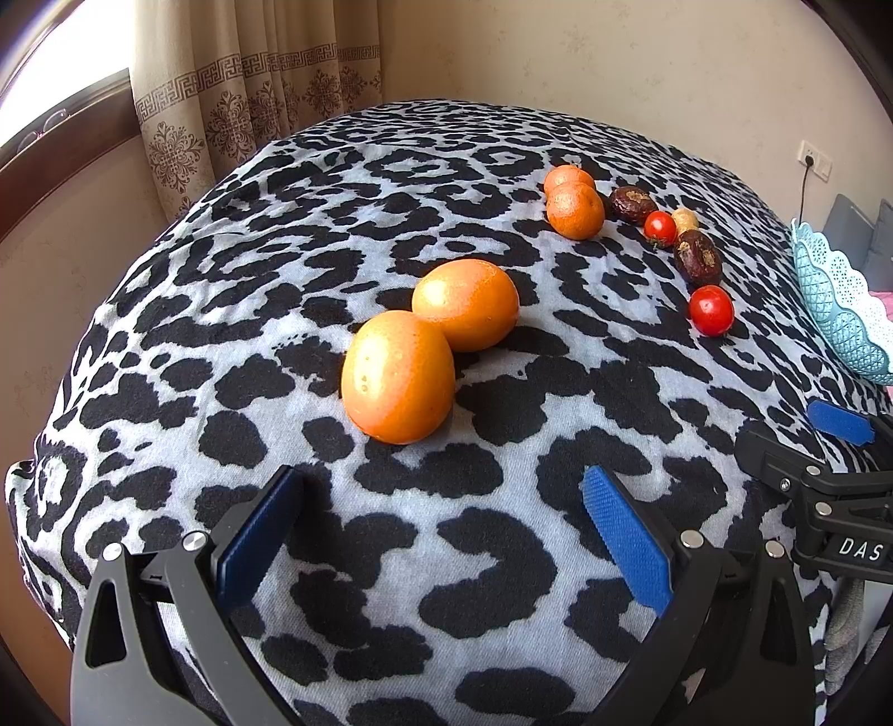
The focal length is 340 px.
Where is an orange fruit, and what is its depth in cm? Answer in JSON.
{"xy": [398, 374], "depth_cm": 9.8}
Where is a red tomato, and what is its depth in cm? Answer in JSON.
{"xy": [711, 308], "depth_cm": 14.4}
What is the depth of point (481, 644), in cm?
7.5
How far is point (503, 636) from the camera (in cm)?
7.7
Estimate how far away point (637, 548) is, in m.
0.067
